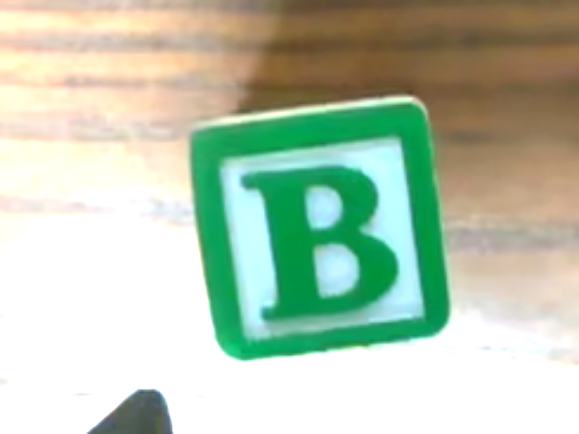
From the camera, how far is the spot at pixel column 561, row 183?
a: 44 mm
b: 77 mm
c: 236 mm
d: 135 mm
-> d
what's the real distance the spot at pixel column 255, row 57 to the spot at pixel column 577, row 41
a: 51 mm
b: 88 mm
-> a
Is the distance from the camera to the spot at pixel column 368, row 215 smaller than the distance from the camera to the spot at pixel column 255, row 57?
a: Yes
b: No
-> a
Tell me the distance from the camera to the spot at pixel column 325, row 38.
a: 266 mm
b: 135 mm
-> b
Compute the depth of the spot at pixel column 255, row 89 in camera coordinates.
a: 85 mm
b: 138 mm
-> b
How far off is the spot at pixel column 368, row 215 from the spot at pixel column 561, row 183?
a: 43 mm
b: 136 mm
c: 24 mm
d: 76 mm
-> a
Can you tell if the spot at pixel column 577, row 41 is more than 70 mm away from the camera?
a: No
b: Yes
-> b
